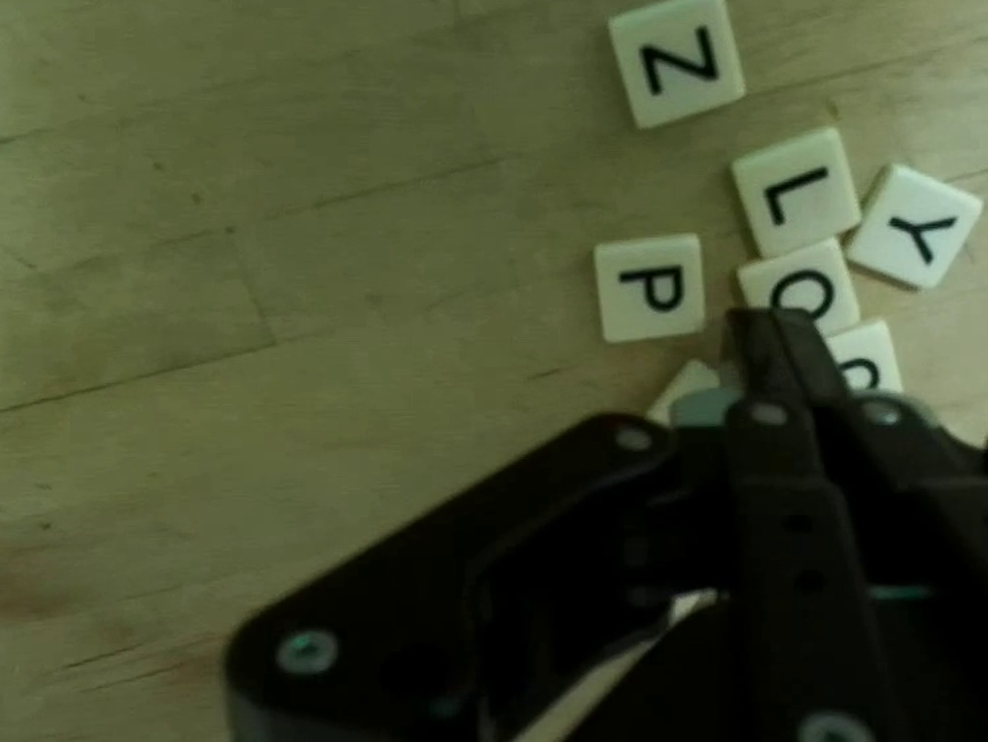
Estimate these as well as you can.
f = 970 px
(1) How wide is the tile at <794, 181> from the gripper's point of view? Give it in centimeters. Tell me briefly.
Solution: The true width of the tile at <794, 181> is 1.9 cm.
